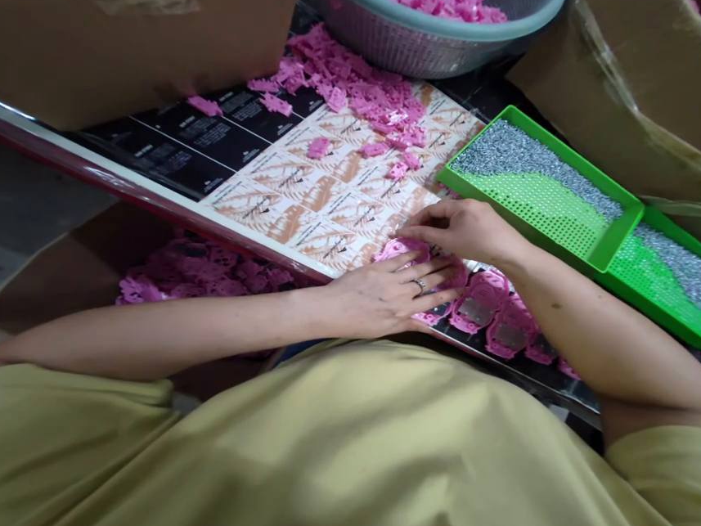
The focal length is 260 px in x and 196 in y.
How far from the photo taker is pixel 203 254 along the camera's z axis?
0.658 metres

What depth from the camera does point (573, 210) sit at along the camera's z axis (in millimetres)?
288

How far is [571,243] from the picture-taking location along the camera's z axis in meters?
0.283

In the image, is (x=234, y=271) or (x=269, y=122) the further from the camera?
(x=234, y=271)

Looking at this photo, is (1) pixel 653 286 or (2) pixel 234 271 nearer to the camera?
(1) pixel 653 286

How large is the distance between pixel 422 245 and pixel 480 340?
151mm

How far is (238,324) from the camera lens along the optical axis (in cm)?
20.8

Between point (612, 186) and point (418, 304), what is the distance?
0.324 m

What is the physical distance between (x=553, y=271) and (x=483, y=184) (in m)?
0.166

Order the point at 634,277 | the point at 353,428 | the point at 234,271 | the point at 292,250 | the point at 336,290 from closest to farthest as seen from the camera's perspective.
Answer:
the point at 353,428
the point at 336,290
the point at 292,250
the point at 634,277
the point at 234,271

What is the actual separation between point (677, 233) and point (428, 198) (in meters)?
0.361

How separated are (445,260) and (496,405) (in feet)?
0.537

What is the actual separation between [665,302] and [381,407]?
0.432 metres

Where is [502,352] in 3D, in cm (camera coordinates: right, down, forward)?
(16.7, 12.9, 26.5)

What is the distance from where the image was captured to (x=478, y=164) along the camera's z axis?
0.274 meters

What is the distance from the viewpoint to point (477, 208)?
0.204 m

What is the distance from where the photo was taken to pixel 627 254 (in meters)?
0.295

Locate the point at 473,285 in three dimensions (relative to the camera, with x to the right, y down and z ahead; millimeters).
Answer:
(137, 32, 269)

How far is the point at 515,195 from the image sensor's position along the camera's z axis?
281 millimetres

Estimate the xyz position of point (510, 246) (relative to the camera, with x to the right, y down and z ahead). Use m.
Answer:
(0.128, -0.018, 0.188)

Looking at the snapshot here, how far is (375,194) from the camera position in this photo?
0.902ft

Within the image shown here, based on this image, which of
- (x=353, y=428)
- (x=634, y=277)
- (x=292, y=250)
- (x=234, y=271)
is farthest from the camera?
(x=234, y=271)

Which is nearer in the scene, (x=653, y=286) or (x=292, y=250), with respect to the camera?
(x=292, y=250)
